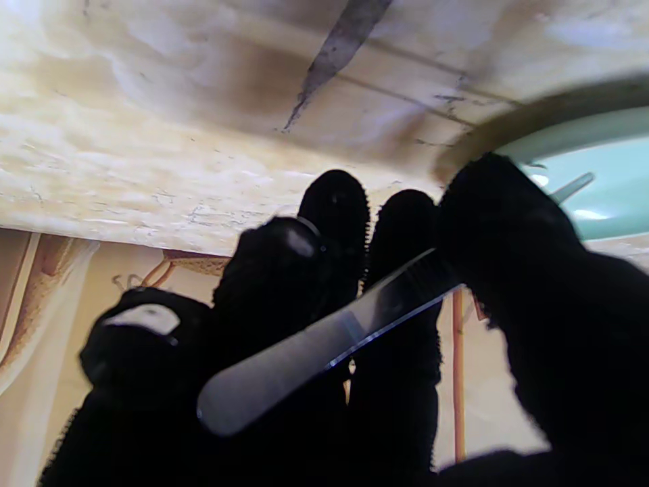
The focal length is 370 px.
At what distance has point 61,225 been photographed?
25.4 centimetres

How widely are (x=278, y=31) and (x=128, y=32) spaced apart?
0.038 metres

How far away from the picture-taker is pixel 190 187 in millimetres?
184

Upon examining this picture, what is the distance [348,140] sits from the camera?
13.8 centimetres

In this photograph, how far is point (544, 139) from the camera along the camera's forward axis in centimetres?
11.0

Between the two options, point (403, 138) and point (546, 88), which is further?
point (403, 138)

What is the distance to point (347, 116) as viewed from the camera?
0.123m

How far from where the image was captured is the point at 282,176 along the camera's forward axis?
0.169 m

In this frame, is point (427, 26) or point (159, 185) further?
point (159, 185)

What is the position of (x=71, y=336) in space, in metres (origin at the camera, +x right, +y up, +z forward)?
(-0.189, -0.070, 0.259)

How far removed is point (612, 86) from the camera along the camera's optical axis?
108 mm

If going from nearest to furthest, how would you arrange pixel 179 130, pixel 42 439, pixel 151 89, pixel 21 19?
pixel 21 19
pixel 151 89
pixel 179 130
pixel 42 439

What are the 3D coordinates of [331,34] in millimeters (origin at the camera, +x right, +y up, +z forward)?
(2, 51, 90)

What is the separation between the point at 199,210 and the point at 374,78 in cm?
14.4

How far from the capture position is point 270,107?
0.388 ft

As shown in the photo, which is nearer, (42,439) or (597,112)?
(597,112)

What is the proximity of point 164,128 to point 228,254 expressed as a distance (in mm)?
214

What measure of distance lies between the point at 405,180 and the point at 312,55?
0.085m

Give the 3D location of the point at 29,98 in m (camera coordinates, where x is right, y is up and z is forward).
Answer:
(-0.097, 0.048, 0.112)

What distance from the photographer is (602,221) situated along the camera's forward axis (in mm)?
167

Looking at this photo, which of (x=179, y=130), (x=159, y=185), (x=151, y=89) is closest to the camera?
(x=151, y=89)

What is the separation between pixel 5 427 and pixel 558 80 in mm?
334

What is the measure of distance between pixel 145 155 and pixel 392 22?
4.46 inches
